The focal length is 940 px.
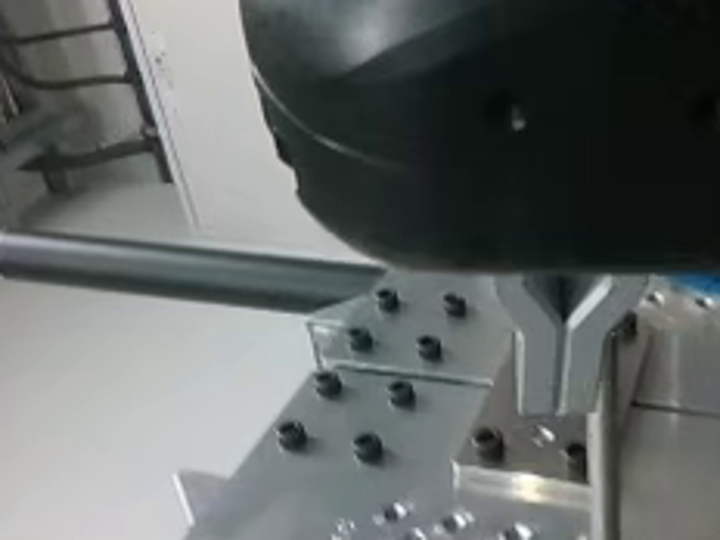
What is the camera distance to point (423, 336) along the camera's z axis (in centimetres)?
37.3

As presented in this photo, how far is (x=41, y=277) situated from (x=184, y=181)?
1475 mm

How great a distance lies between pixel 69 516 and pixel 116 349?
16.20 inches

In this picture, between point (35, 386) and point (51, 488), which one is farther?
point (35, 386)

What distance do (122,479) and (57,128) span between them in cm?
108.0

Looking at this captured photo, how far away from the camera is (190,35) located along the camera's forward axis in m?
1.825

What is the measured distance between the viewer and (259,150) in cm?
190.0

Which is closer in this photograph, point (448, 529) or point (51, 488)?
point (448, 529)

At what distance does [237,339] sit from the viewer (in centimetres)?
172.7

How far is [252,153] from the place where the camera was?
1908 mm

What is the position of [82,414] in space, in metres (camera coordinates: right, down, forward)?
(-0.452, 0.239, 1.614)

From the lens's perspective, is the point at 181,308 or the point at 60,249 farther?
the point at 181,308

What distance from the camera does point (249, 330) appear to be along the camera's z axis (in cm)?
174.7

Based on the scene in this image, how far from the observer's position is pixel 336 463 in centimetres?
32.2

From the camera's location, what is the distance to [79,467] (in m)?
1.503

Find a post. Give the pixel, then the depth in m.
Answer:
(609, 479), 0.236 m

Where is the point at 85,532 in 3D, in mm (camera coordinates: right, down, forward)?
(-386, 373, 1382)

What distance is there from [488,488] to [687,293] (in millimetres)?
137
